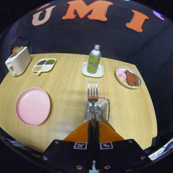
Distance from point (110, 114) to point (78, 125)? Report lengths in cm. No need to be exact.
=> approximately 15 cm
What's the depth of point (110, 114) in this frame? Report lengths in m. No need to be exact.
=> approximately 0.32 m
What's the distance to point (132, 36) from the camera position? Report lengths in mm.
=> approximately 429 mm
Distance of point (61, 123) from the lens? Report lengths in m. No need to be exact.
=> approximately 0.28 m
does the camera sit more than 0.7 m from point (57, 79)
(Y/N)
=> N
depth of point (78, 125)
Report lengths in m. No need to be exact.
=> approximately 0.28 m
